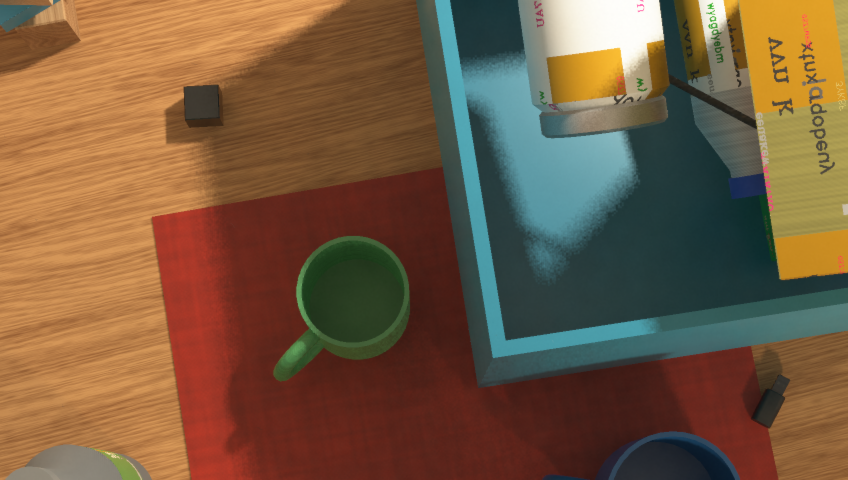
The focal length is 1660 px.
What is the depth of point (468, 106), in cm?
112.9
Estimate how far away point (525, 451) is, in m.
1.095
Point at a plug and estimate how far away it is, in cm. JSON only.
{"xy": [771, 402], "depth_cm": 109.0}
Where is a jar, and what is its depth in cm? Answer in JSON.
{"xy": [595, 64], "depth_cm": 91.4}
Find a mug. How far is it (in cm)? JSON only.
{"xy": [348, 303], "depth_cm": 110.6}
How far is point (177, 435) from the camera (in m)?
1.097
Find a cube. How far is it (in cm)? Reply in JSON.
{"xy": [203, 106], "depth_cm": 110.9}
